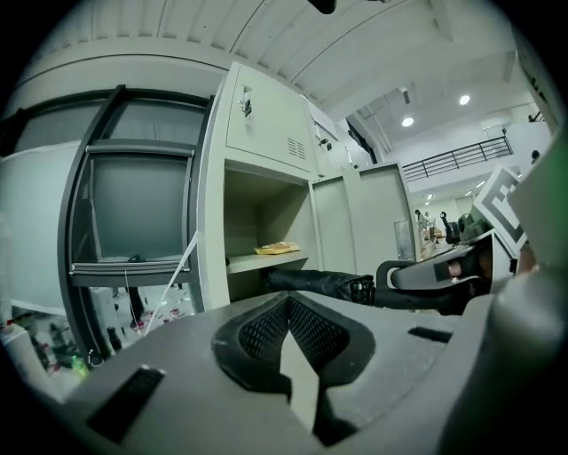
what is the distance from camera to the spot at pixel (x=279, y=124) minus the distance to the spot at pixel (x=394, y=202)
=> The spot at pixel (x=279, y=124) sits 72 millimeters further back.
what is the distance from camera to the spot at pixel (x=236, y=276) minus the distance to the spot at pixel (x=279, y=139)
=> The spot at pixel (x=236, y=276) sits 256 millimeters further back.
what is the distance from camera to the spot at pixel (x=408, y=227) minus the distance to the spot at pixel (x=208, y=223)
=> The spot at pixel (x=408, y=227) sits 46 millimeters further back.
How far is the spot at pixel (x=335, y=252) from where the picture was taken?
=> Close to 349 millimeters.
Between the spot at pixel (x=208, y=223) and the spot at pixel (x=394, y=202), what's the distance?
=> Approximately 406 millimeters.
